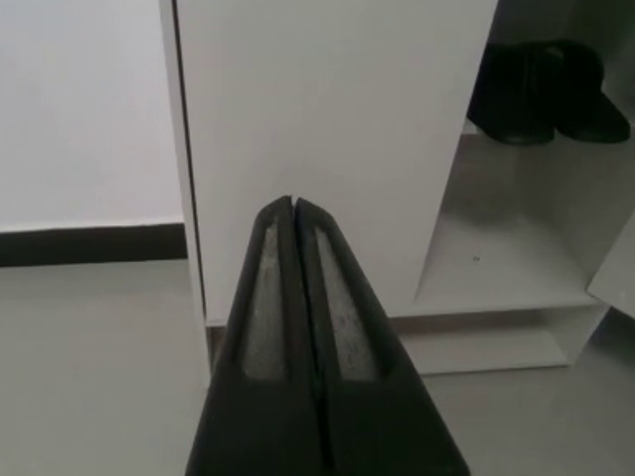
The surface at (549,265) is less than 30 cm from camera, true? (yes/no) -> no
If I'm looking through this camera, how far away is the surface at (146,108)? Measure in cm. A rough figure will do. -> 60 cm
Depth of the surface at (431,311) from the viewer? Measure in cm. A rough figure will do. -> 56 cm
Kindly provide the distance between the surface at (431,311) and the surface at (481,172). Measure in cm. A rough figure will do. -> 24 cm
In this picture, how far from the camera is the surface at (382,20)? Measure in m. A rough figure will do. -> 0.35 m
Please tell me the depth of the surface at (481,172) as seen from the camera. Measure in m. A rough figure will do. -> 0.73 m
